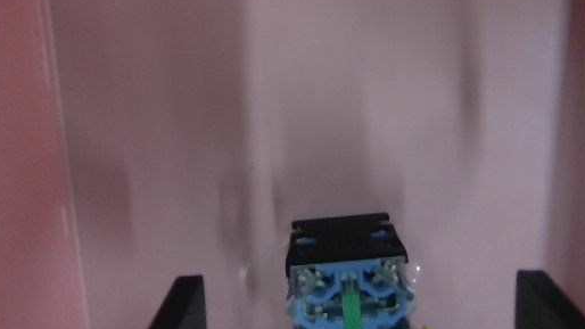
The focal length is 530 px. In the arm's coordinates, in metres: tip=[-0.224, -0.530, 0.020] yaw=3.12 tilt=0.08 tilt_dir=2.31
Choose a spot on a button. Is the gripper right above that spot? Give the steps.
Button: pixel (348, 299)
Going straight down, the gripper lands at: (356, 286)
Offset right in the picture ~ -0.004 m
Offset up in the picture ~ 0.003 m
Picture right, in the arm's axes = (cos(yaw), sin(yaw)) = (cos(3.12), sin(3.12)) = (-1.000, 0.022)
Picture up, in the arm's axes = (-sin(yaw), cos(yaw)) = (-0.022, -1.000)
Move = offset right * picture right + offset up * picture up = -0.004 * (-1.000, 0.022) + 0.003 * (-0.022, -1.000) = (0.004, -0.003) m
New position = tip + move = (-0.224, -0.530) + (0.004, -0.003) = (-0.220, -0.533) m
Length of the move = sqrt(0.004**2 + (-0.003)**2) = 0.005 m
Lined up (within 0.02 m)? 0.005 < 0.02, so yes
